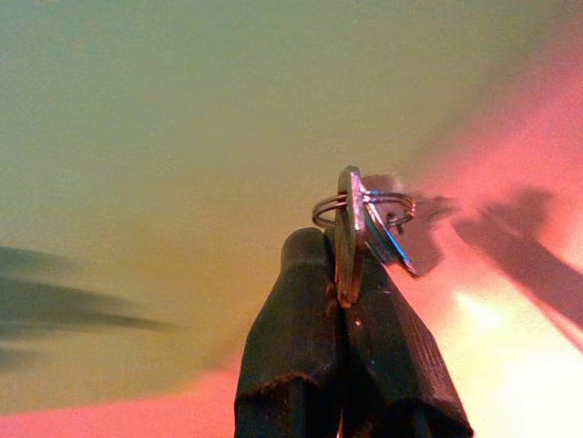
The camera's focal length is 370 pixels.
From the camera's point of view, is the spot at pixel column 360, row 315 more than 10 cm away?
No

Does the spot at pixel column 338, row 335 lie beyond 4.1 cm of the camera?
Yes

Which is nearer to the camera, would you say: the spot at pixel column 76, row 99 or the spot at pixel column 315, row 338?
The spot at pixel column 315, row 338

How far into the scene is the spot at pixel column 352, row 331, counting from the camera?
6.3 cm

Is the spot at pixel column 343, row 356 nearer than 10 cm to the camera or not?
Yes

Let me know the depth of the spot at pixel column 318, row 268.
7.5 cm

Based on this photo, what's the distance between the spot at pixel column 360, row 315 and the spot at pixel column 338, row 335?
0.5 cm

